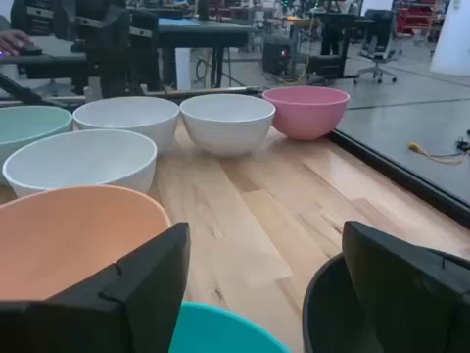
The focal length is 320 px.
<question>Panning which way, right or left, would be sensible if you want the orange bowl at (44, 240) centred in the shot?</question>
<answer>left</answer>
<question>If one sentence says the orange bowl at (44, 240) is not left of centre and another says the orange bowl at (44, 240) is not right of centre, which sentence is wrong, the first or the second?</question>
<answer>the first</answer>
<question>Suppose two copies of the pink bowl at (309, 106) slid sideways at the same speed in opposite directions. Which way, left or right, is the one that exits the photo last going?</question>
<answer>left</answer>
